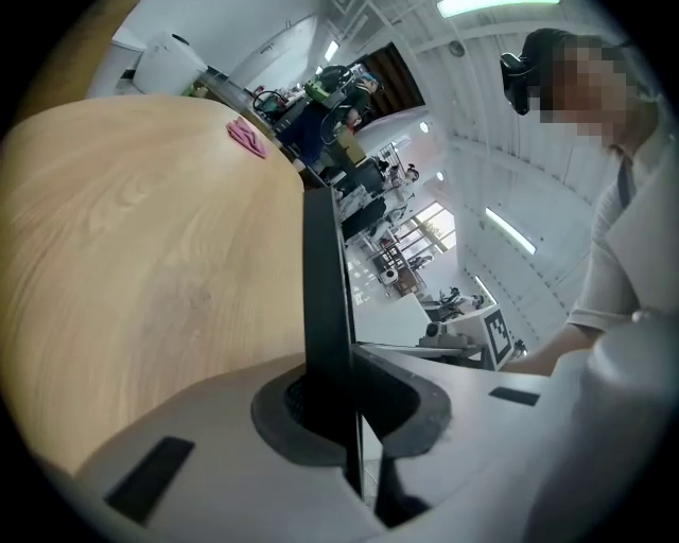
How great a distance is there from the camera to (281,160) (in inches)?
22.25

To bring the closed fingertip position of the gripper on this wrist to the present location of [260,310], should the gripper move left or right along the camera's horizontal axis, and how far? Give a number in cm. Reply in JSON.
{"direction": "left", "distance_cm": 9.3}

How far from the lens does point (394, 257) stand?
418.9 cm

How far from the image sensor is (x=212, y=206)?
0.539 feet

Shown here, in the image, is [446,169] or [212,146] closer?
[212,146]

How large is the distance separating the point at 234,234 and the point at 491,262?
5508 millimetres

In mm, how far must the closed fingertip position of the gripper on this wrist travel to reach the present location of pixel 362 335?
802

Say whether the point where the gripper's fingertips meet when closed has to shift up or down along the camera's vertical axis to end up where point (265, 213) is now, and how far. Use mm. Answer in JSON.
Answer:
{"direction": "up", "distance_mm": 152}

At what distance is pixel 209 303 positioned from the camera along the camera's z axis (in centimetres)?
11.2

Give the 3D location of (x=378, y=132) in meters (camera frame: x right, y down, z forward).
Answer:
(0.718, -2.734, 2.601)

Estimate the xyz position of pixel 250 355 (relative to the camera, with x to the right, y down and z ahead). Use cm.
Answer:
(-7.9, 7.5, 11.8)

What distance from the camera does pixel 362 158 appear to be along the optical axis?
226.0 centimetres

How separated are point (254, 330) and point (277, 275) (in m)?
0.09

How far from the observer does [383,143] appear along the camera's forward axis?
2311 mm

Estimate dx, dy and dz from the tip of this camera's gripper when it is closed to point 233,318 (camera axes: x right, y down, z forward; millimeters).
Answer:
(-104, -9, 14)

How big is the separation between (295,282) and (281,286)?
0.107 ft

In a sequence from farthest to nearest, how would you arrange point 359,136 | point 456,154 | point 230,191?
1. point 359,136
2. point 456,154
3. point 230,191

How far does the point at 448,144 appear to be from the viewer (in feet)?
7.16

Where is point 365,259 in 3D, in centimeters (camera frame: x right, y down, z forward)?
(51.8, -21.0, 354.3)

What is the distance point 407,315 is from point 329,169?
2660 mm

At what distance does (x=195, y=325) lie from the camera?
0.09 metres

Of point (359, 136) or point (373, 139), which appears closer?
point (373, 139)

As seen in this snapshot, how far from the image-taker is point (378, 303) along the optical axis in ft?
7.98

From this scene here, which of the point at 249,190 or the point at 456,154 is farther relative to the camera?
the point at 456,154

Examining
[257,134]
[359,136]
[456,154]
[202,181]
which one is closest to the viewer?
[202,181]

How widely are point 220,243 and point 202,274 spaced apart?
0.156 feet

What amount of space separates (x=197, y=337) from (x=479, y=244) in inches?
218.38
